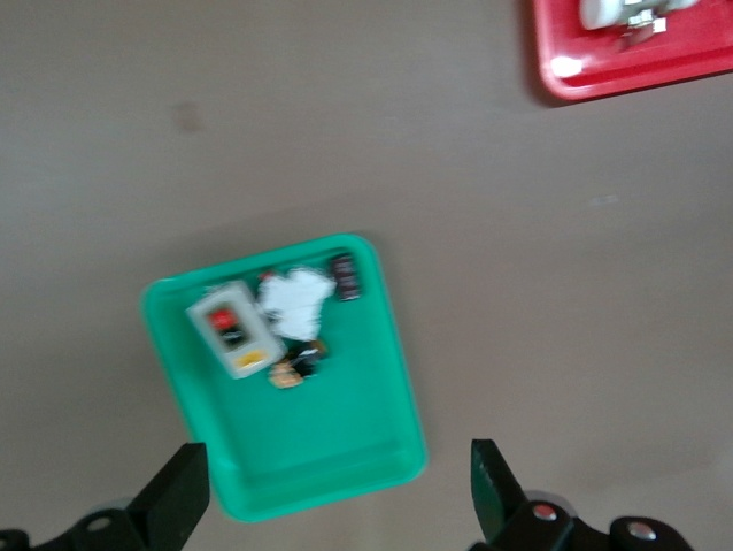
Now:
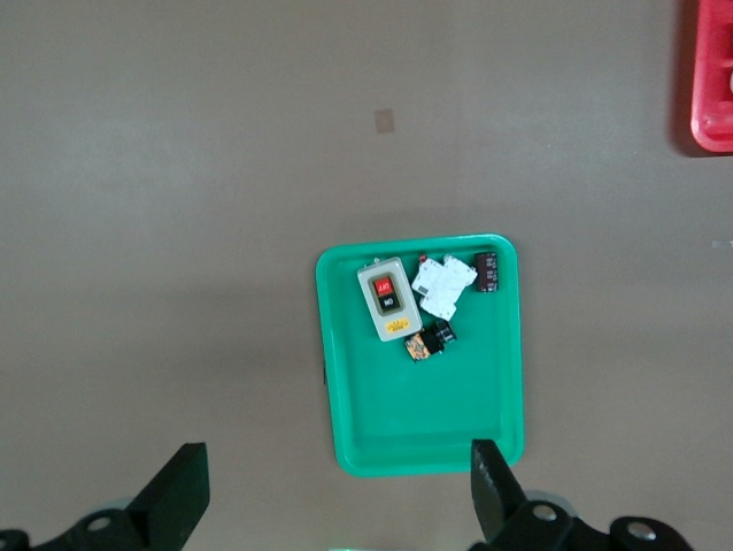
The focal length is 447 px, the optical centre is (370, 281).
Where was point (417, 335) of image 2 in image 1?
[280, 362]
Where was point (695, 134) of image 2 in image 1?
[549, 81]
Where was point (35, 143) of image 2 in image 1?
out of view
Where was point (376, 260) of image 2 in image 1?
[210, 289]
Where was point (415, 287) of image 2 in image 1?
[262, 311]
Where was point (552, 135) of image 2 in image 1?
[391, 104]
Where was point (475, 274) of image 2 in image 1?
[332, 283]
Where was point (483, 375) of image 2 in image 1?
[368, 387]
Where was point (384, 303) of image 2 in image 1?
[227, 337]
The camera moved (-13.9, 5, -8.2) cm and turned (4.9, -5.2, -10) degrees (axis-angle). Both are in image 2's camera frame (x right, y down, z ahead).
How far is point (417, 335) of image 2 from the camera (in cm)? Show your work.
Match in image 1: (280, 362)
Lens distortion: small
Corrected for the turn = (280, 362) rotated by (-4.9, 5.2, 10) degrees = (304, 387)
Disparity in x = 304 - 417 = -113 px
Pixels from centre = 304 - 370 = -66 px
Depth = (focal length · move right - pixels from centre · move ahead) / disparity = (447 · (-13.9) - (-66) · (-8.2)) / (-113) = (-6213.3 - 541.2) / (-113) = -6754.5 / (-113) = 59.8 cm
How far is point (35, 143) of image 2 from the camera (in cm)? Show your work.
Match in image 1: out of view, so can't triangulate
Estimated depth ≈ 60.2 cm
